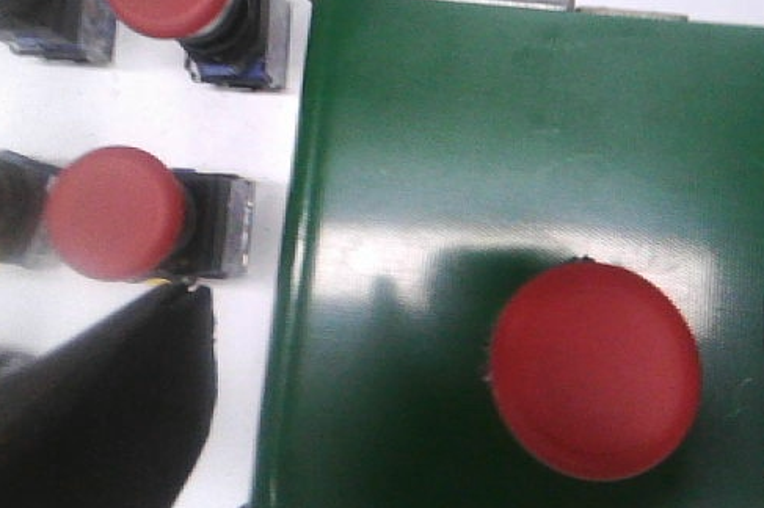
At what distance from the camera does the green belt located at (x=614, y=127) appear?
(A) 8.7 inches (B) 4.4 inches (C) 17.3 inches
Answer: (A) 8.7 inches
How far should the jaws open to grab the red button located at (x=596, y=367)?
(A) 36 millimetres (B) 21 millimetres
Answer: (A) 36 millimetres
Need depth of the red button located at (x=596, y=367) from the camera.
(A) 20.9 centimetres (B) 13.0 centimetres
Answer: (B) 13.0 centimetres
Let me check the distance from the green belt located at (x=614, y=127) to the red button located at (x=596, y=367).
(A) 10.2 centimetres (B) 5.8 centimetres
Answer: (A) 10.2 centimetres
